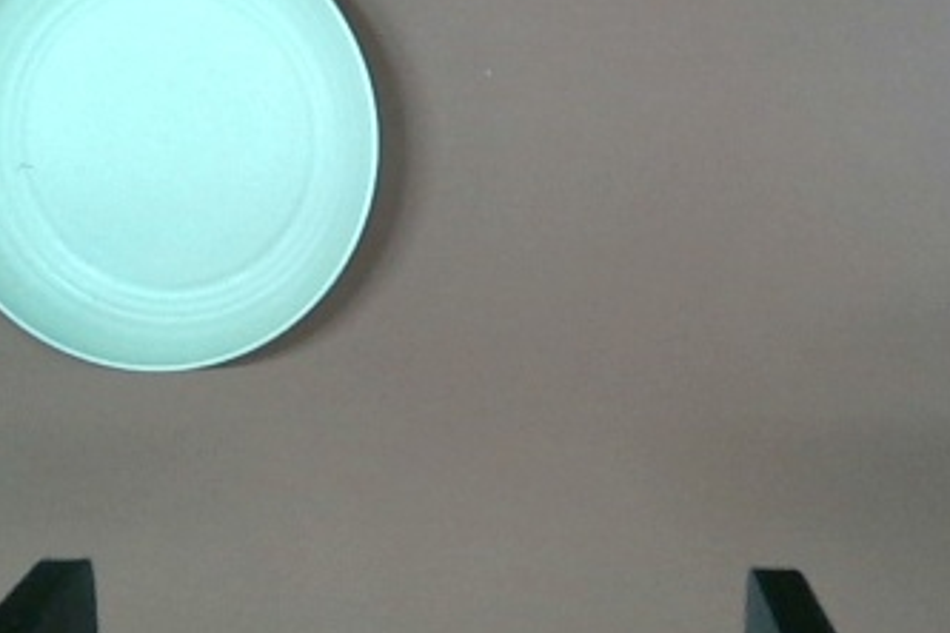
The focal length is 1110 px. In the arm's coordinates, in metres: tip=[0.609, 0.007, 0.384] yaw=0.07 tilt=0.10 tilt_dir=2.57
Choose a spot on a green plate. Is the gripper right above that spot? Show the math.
Green plate: at (149, 129)
Spot straight below the gripper: (537, 264)
Error right in the image ≈ -0.193 m
Error up in the image ≈ 0.070 m
Image right, in the arm's axes = (cos(yaw), sin(yaw)) = (cos(0.07), sin(0.07)) = (0.998, 0.070)
Image up, in the arm's axes = (-sin(yaw), cos(yaw)) = (-0.070, 0.998)
Move = error right · image right + error up · image up = -0.193 · (0.998, 0.070) + 0.070 · (-0.070, 0.998) = (-0.198, 0.056) m
Goal = tip + move = (0.609, 0.007) + (-0.198, 0.056) = (0.411, 0.063) m
Length of the move = √((-0.198)² + 0.056²) = 0.206 m
Lined up (within 0.02 m)? 0.206 ≥ 0.02, so no
